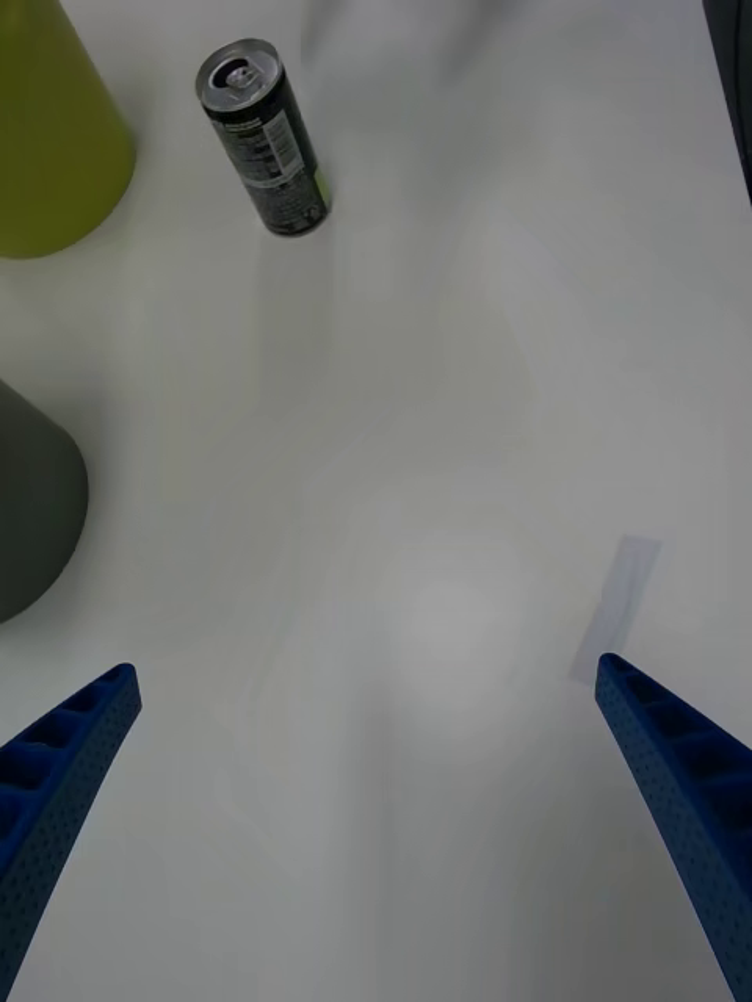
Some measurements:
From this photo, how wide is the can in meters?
0.052 metres
